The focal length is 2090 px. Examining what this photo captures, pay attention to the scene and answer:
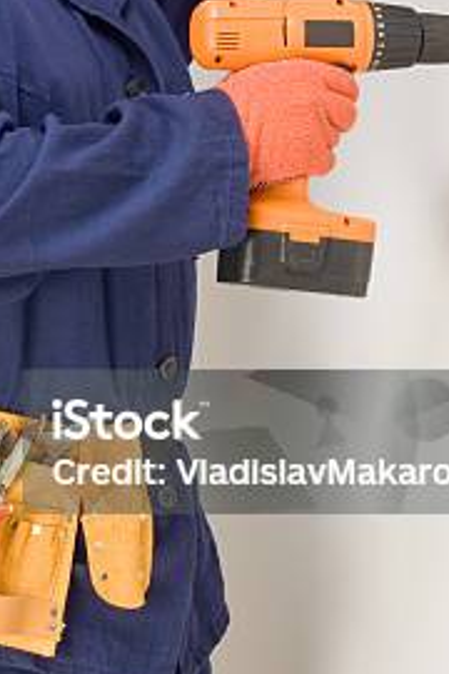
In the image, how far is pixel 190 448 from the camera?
2025 mm

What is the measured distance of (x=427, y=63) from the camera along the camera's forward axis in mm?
1715

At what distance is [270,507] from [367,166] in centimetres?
43

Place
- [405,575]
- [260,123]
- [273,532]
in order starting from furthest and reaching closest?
[273,532], [405,575], [260,123]

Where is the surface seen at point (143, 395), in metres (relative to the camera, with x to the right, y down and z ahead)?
(-0.07, 0.05, 1.81)

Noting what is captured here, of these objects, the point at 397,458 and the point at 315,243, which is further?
the point at 397,458

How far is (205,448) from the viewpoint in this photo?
206 cm

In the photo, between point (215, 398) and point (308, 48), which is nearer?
point (308, 48)

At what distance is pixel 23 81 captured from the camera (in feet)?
5.61

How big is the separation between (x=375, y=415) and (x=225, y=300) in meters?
0.57

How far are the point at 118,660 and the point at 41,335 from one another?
0.92 ft

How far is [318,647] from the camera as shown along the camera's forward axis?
2208 mm

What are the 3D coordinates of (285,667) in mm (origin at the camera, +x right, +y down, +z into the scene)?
(66, 358, 2309)

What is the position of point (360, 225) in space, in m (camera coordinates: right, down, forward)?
(0.11, -0.09, 1.69)

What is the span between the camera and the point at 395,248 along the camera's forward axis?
1985mm

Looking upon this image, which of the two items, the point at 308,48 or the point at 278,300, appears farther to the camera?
the point at 278,300

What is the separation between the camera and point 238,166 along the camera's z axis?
5.33 ft

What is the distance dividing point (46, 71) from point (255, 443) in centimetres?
57

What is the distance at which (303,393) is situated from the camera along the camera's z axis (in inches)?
85.8

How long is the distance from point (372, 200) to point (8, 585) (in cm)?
56

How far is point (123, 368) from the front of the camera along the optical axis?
1.79 meters

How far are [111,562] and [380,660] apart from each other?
39cm

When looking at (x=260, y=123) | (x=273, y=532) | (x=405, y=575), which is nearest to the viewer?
(x=260, y=123)
